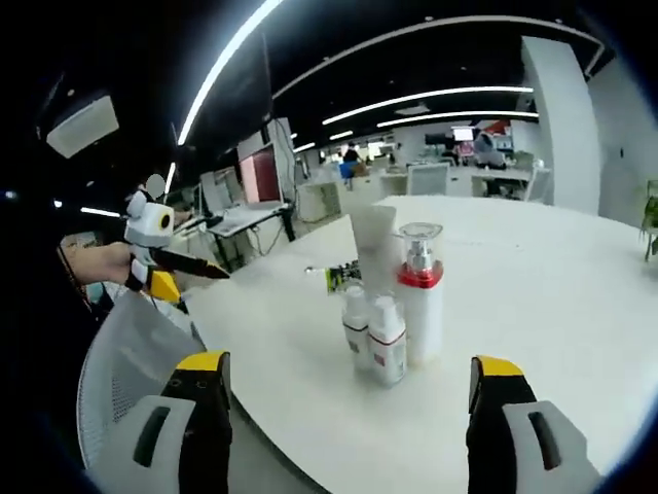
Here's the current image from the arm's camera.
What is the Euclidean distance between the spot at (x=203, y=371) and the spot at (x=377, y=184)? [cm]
285.2 centimeters

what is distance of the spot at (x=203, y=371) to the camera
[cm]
7.4 centimeters

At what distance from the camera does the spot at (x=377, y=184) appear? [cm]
269.9 centimeters

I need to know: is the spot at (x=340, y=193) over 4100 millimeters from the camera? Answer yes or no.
no

